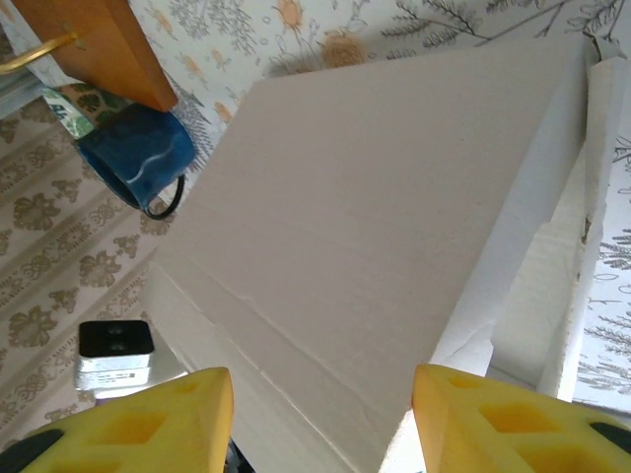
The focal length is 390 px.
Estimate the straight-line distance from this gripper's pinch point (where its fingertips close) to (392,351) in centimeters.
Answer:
2.8

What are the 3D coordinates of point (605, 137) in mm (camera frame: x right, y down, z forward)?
(99, -34, 131)

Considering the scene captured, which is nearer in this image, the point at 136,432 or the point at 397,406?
the point at 136,432

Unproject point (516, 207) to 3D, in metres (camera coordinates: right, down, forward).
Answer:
(0.059, -0.009, 0.114)

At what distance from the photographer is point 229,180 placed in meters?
0.22

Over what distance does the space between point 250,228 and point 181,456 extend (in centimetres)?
12.8

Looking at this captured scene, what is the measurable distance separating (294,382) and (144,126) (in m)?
0.33

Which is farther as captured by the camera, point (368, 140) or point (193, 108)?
point (193, 108)

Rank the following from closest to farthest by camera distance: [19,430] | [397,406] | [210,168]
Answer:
[397,406] → [210,168] → [19,430]

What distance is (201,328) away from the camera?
0.18 meters

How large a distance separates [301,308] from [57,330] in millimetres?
680

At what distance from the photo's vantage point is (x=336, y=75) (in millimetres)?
190

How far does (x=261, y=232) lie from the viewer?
0.18 meters

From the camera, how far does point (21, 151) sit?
2.174ft

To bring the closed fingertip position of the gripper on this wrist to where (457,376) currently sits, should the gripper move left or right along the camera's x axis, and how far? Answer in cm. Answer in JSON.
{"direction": "right", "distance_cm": 2.8}

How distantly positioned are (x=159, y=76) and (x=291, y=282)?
0.924 ft

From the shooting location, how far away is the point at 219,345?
6.46 inches

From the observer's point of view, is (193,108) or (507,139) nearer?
(507,139)

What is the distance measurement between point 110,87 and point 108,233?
1.238 feet

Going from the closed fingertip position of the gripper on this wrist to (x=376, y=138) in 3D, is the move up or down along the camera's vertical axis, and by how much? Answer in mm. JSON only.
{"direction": "up", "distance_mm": 74}

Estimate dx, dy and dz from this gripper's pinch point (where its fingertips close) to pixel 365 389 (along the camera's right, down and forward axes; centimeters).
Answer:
(1.3, 1.0, 2.0)

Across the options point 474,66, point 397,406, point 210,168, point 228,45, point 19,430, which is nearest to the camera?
point 397,406

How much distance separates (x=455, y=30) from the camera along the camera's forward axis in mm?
160

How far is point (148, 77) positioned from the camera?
1.096 feet

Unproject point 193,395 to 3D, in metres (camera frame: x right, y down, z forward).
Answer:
(-0.024, 0.031, 0.075)

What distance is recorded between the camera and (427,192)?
0.417 feet

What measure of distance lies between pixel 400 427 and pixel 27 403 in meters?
0.74
